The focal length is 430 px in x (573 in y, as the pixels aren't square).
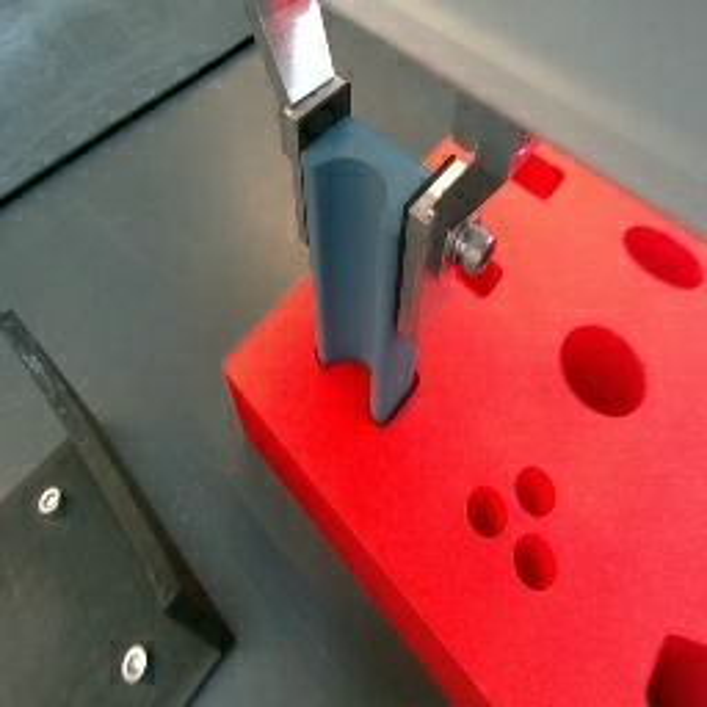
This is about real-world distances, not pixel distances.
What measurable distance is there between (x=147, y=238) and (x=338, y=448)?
0.20 metres

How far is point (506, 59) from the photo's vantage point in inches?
2.69

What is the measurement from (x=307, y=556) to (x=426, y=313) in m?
0.11

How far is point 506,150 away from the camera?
3.81 inches

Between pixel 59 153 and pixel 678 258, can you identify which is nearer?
pixel 678 258

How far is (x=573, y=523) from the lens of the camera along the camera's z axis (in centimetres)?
15.4

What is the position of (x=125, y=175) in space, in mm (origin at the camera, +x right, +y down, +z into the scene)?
(-163, -99, 317)

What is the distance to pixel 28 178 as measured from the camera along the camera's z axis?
1.020 feet

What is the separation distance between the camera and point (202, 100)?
357 millimetres

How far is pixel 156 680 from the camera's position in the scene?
17.0 cm

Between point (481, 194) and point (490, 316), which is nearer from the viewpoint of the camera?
point (481, 194)

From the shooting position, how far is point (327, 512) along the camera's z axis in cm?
16.8

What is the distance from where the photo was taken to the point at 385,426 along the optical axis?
0.17m

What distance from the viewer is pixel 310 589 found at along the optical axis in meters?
0.19

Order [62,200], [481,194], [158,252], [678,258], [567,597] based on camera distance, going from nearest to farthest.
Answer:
[481,194] < [567,597] < [678,258] < [158,252] < [62,200]

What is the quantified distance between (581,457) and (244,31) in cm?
38.1

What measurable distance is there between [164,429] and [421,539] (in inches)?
5.69

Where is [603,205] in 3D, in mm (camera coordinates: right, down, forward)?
(136, -59, 226)

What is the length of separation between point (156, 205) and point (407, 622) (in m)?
0.26

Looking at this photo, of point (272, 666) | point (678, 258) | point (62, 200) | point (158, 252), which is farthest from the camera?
point (62, 200)

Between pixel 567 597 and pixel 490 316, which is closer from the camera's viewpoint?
pixel 567 597

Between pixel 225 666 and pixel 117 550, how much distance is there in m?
0.06

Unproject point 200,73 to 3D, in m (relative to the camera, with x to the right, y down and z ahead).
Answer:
(-0.127, -0.183, 0.373)
